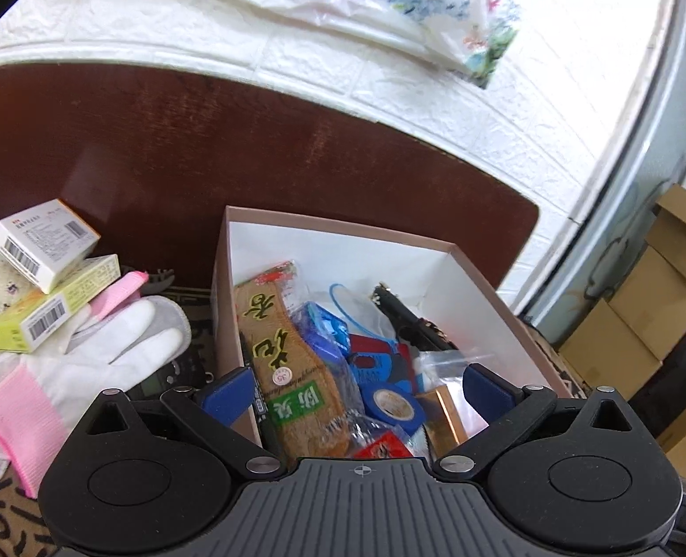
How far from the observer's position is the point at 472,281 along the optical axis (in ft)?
1.297

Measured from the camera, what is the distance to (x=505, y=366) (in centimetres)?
33.5

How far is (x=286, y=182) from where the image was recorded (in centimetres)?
31.3

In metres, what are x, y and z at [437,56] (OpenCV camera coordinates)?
(0.094, -0.231, 0.275)

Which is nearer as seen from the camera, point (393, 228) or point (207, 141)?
point (207, 141)

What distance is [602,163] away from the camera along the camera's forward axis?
20.98 inches

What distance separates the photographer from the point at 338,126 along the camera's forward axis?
0.970 ft

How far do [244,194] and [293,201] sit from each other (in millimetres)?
51

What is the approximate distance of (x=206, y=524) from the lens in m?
0.042

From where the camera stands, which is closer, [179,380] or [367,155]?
[179,380]

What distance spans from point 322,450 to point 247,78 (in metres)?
0.316

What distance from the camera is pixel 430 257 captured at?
429 mm

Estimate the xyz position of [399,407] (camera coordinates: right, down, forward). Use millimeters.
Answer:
(44, 102, 246)

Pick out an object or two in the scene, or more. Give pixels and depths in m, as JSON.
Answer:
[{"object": "long brown snack pack", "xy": [284, 356], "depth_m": 0.254}, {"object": "dark gadget", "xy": [169, 379], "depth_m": 0.233}]

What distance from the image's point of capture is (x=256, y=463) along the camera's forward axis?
6.1 centimetres

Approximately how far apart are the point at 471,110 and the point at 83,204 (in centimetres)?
45.9

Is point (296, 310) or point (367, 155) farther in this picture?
point (367, 155)

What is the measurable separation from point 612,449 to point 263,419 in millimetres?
210
